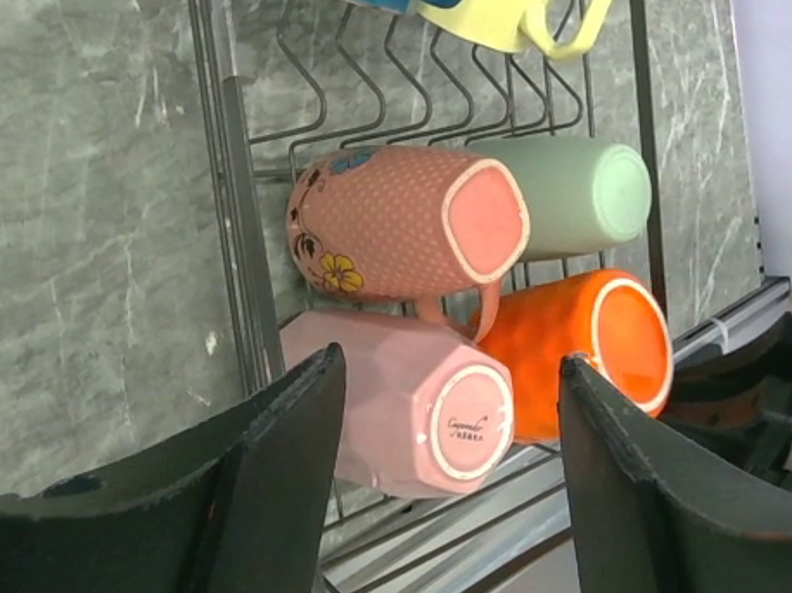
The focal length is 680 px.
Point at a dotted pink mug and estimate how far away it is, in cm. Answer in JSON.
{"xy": [402, 222], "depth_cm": 28.5}
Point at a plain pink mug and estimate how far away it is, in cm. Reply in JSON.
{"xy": [402, 420], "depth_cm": 26.2}
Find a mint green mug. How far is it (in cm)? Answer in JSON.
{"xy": [568, 197], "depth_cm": 34.6}
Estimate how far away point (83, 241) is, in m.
0.301
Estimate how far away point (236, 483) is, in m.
0.085
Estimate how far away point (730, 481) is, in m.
0.082
